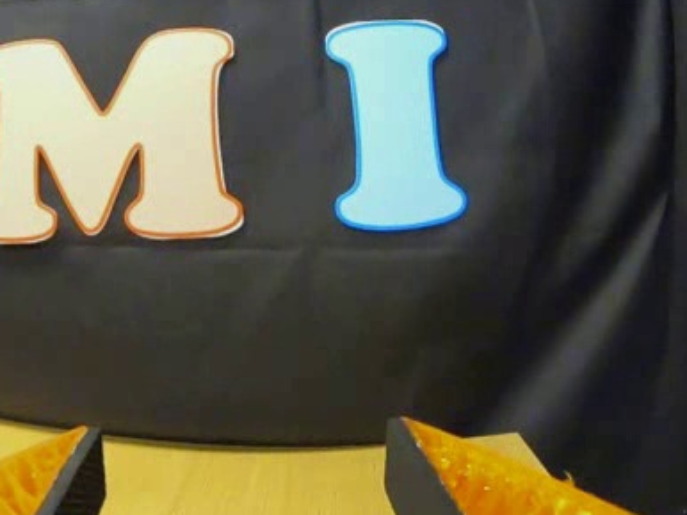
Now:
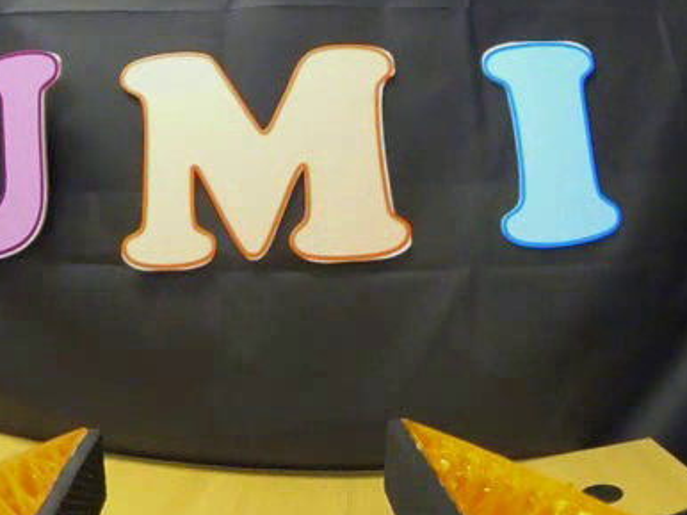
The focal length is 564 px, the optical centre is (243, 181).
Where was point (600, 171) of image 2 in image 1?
[445, 153]
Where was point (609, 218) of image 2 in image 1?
[453, 201]
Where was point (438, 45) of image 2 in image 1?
[282, 26]
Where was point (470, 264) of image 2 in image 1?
[305, 244]
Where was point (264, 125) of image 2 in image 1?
[103, 107]
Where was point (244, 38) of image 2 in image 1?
[95, 24]
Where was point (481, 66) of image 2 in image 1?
[324, 47]
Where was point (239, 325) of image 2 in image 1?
[83, 296]
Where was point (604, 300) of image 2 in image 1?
[452, 285]
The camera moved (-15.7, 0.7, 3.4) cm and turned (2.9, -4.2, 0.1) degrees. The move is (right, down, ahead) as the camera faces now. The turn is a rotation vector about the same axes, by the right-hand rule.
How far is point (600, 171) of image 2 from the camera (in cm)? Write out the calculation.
In image 1: (445, 153)
Lens distortion: too large to triangulate
Estimated depth ≈ 64.2 cm
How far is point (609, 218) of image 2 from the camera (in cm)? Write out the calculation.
In image 1: (453, 201)
Lens distortion: too large to triangulate
Estimated depth ≈ 63.3 cm
